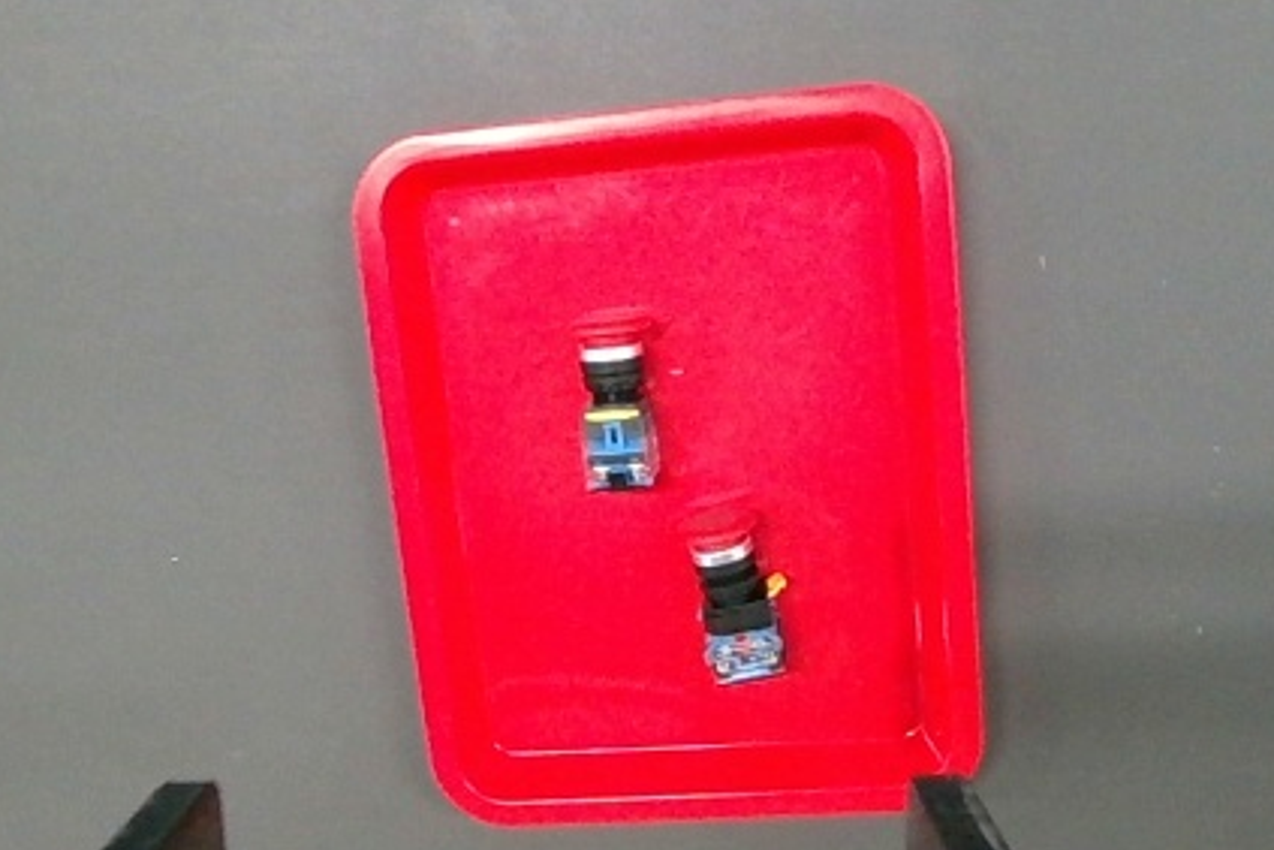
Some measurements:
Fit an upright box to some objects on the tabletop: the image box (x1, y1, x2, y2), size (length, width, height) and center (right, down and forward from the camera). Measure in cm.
red plastic tray: [355, 84, 982, 823], [32.8, 26.4, 2.5], [1.6, 2.3, 54.4] cm

